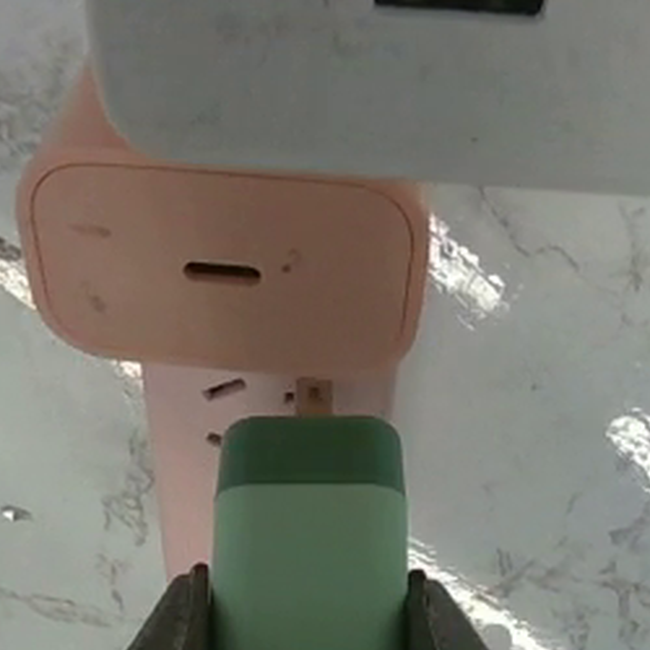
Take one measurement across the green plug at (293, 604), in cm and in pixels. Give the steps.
Actual size ≈ 2.5 cm
Endpoints: (214, 604), (404, 604)
Size in the image = 404 − 214 = 190 px
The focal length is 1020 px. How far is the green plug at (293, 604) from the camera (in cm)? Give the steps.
Depth = focal length × actual size ÷ size in the image = 1020 × 2.5 ÷ 190 = 13.4 cm
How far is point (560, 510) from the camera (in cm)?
23.3
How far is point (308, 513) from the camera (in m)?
0.137
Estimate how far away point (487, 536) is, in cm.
24.1
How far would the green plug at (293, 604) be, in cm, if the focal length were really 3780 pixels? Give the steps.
Depth = focal length × actual size ÷ size in the image = 3780 × 2.5 ÷ 190 = 49.7 cm
